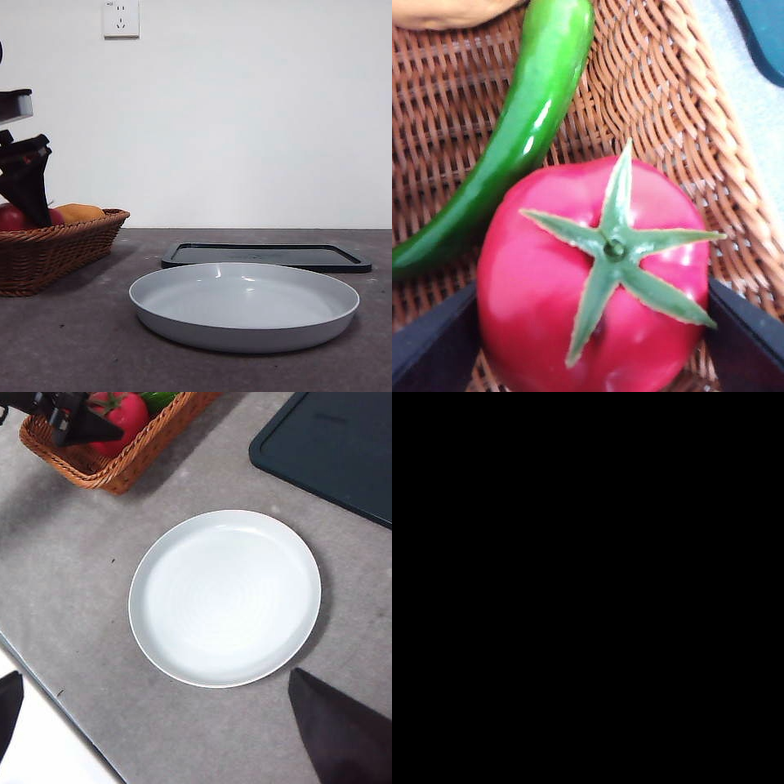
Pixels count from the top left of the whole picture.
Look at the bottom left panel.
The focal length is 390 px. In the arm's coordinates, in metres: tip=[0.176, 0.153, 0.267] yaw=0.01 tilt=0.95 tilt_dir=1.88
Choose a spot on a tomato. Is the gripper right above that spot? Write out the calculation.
Tomato: at (122, 414)
Spot straight below the gripper: (267, 763)
Error right in the image: about -0.105 m
Error up in the image: about 0.368 m
Image right, in the arm's axes = (cos(yaw), sin(yaw)) = (cos(0.01), sin(0.01)) = (1.000, 0.010)
Image up, in the arm's axes = (-sin(yaw), cos(yaw)) = (-0.010, 1.000)
Move = error right * image right + error up * image up = -0.105 * (1.000, 0.010) + 0.368 * (-0.010, 1.000) = (-0.109, 0.367) m
Goal = tip + move = (0.176, 0.153) + (-0.109, 0.367) = (0.067, 0.520) m
Length of the move = sqrt((-0.109)^2 + 0.367^2) = 0.383 m
Lined up (within 0.02 m)? 0.383 >= 0.02, so no
